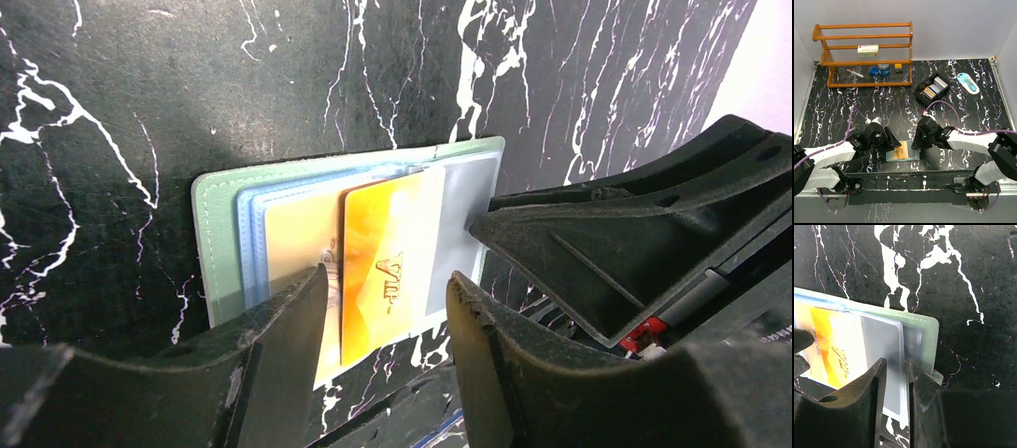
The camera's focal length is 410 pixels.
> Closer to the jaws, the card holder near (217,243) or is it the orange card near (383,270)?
The orange card
